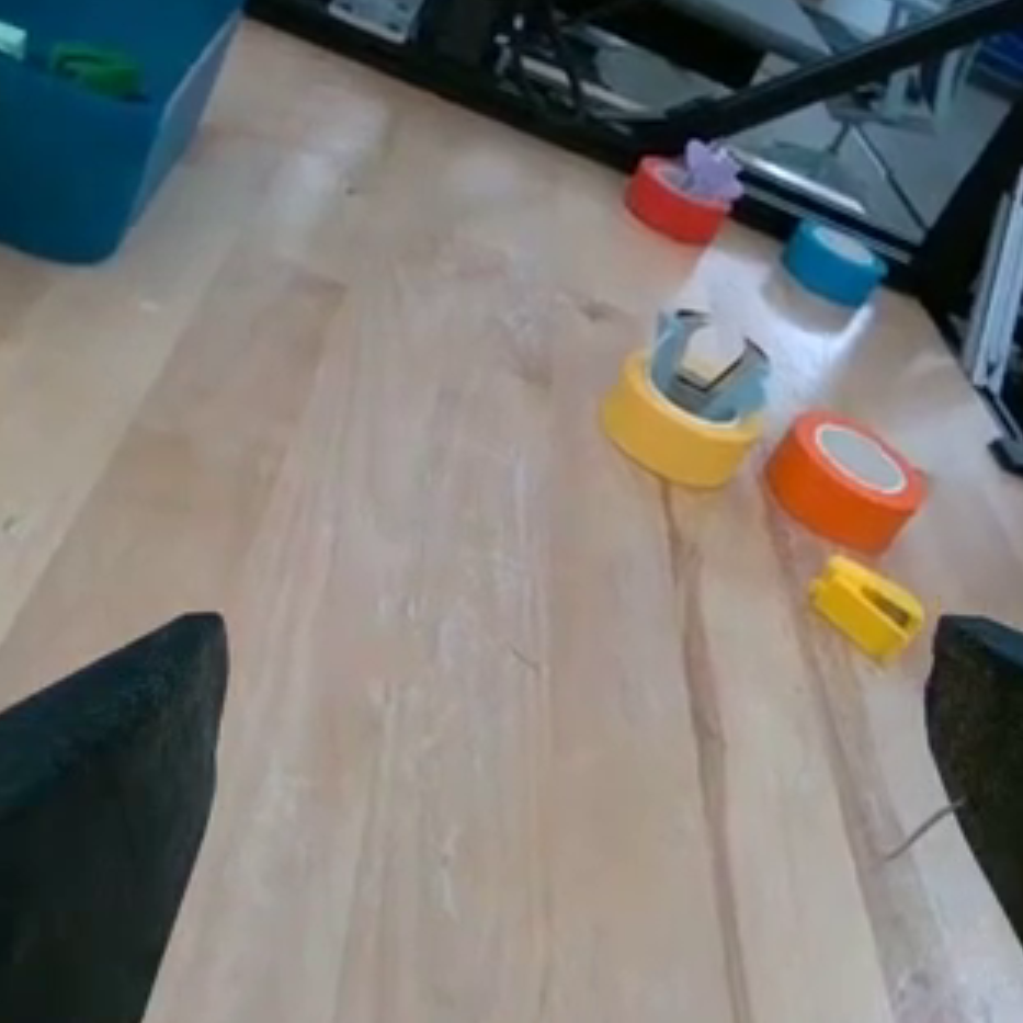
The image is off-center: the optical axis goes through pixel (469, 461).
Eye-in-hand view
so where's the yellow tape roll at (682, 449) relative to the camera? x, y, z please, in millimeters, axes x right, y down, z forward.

(83, -5, 414)

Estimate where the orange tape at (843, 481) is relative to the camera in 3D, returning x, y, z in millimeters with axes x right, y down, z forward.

(150, 8, 425)

